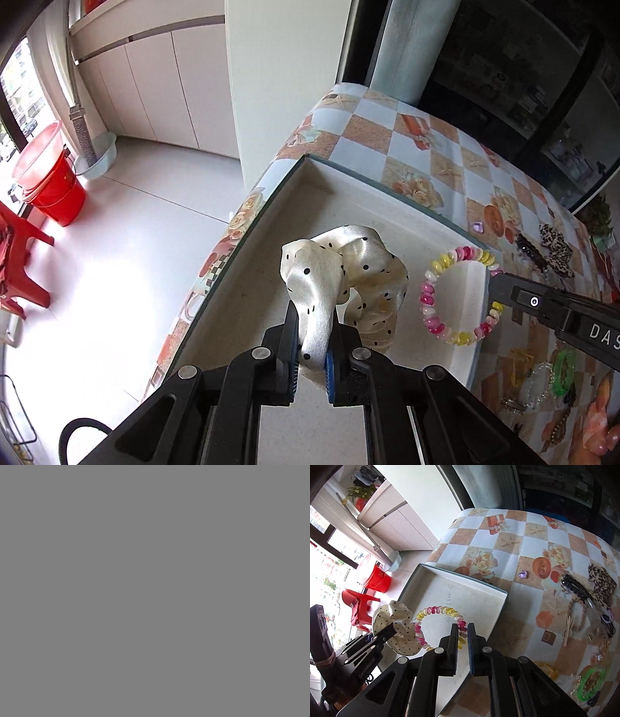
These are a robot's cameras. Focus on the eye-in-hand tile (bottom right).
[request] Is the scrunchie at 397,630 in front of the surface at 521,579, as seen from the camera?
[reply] Yes.
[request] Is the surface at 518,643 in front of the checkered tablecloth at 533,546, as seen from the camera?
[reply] Yes.
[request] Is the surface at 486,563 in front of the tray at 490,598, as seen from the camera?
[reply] No.
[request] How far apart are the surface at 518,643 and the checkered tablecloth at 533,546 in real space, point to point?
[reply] 20.7 centimeters.
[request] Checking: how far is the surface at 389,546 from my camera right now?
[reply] 132.5 centimeters.
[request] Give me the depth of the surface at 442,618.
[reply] 23.1 centimeters.
